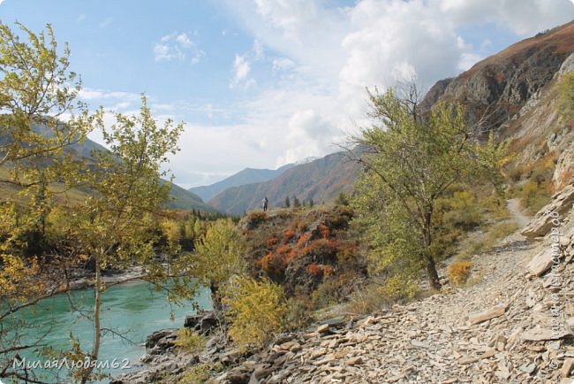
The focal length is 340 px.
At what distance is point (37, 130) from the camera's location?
7.81 metres

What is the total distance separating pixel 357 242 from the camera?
29.8m

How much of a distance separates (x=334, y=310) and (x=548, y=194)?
16.9 meters

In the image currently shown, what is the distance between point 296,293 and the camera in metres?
26.8

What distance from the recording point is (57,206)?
25.0 ft

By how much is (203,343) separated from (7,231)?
17957 millimetres

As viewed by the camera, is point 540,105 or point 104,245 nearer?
point 104,245

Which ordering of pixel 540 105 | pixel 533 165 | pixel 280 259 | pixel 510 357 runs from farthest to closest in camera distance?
1. pixel 540 105
2. pixel 533 165
3. pixel 280 259
4. pixel 510 357

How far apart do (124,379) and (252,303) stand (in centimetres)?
1224

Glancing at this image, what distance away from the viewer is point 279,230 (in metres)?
33.3

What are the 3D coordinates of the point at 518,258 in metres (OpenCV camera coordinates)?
(9.39, 2.70, 13.88)

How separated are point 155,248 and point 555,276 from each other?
10325 millimetres

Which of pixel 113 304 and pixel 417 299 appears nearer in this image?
pixel 417 299

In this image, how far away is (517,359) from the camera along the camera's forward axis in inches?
260

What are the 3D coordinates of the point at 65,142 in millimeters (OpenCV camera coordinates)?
(-4899, -1085, 7586)

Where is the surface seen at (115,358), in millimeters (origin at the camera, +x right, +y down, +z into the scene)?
(-12558, 12171, 25047)

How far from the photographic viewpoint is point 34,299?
24.7ft

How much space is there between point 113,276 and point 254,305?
5738 cm

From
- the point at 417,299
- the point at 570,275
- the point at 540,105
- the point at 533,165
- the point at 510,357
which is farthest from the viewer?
the point at 540,105

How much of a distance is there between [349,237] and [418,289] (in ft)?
49.0

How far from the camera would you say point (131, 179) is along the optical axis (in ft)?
30.6

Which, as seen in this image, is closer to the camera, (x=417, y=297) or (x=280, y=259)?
(x=417, y=297)

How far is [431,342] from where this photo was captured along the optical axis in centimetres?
887
